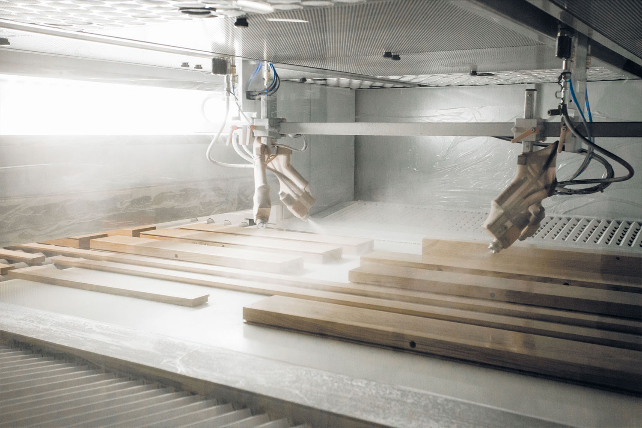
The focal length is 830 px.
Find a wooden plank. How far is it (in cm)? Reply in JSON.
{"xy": [364, 292], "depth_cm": 223.0}
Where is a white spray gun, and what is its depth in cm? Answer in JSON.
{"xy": [286, 179], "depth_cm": 223.6}
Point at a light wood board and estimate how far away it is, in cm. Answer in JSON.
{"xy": [201, 253], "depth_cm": 257.8}
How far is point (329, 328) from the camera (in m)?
1.98
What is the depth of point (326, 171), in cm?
323.6
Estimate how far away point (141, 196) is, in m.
2.48
